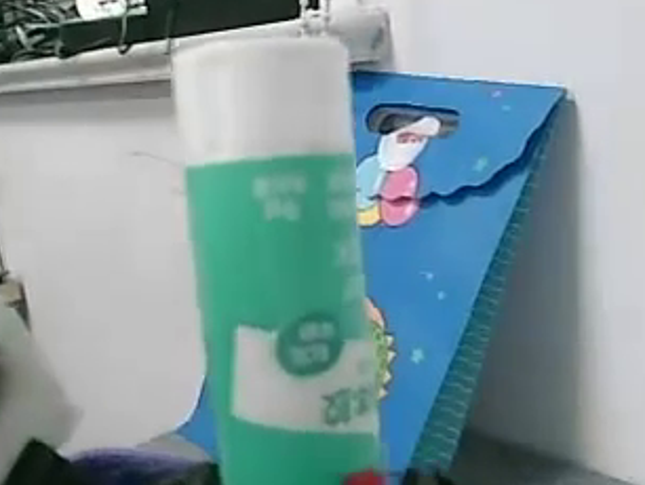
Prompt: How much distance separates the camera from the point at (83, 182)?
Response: 97.0 cm.

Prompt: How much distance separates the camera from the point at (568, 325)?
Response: 52.6 cm.

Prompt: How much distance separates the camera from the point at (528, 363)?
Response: 55.5 cm.

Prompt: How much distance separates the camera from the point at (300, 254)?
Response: 11.0 cm.

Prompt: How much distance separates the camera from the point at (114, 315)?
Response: 98.0 cm.

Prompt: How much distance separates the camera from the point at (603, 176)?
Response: 48.9 cm.

